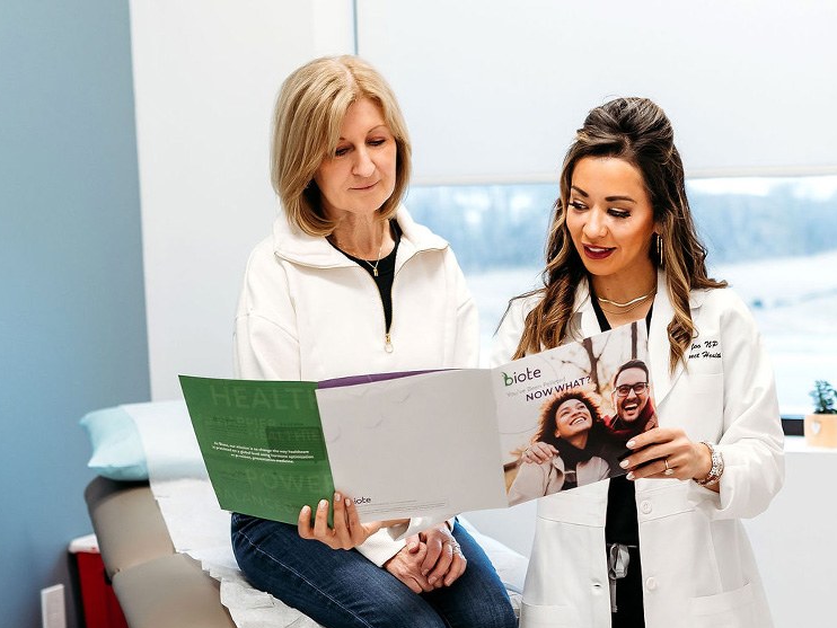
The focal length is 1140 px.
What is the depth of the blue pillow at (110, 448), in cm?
231.1
